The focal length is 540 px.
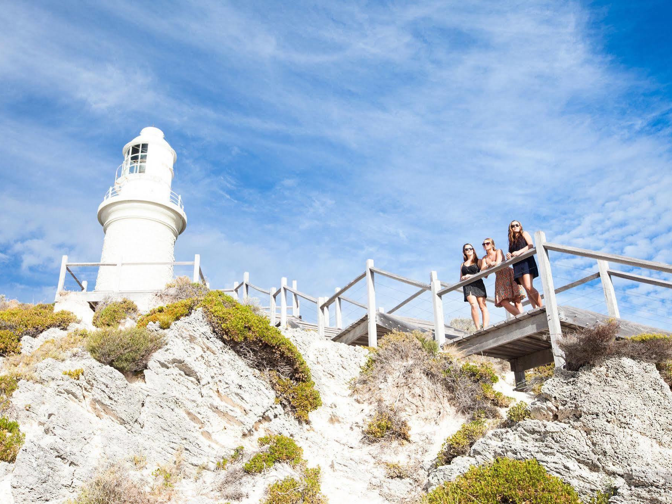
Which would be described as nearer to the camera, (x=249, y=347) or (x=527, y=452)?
(x=527, y=452)

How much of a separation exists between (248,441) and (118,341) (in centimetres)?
276

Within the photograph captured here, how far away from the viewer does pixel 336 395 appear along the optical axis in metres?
9.79

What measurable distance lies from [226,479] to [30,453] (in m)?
2.57

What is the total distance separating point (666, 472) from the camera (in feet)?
17.7

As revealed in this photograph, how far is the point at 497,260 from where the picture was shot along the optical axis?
9.50 m

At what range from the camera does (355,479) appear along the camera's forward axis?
26.0 feet

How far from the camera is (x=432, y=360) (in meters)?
9.20

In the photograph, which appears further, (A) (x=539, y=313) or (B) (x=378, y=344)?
(B) (x=378, y=344)

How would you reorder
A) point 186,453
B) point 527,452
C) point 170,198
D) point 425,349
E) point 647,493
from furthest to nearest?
1. point 170,198
2. point 425,349
3. point 186,453
4. point 527,452
5. point 647,493

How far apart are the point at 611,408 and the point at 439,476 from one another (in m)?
2.27

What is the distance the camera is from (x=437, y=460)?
7.47 metres

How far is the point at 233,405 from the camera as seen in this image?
8802mm

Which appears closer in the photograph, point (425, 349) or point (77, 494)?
point (77, 494)

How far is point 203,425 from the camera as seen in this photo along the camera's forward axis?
8.35m

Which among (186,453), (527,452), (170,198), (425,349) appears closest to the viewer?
(527,452)

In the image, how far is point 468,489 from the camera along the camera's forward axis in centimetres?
634

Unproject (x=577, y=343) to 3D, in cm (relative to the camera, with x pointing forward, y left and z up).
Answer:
(677, -298, -113)

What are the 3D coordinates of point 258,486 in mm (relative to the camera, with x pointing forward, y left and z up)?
(7384, 1060, -3207)

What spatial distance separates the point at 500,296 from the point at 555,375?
2638 millimetres

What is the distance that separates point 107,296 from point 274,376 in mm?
8431

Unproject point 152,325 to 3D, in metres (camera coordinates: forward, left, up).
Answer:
(10.00, 3.41, -1.37)

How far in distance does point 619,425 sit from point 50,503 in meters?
6.84
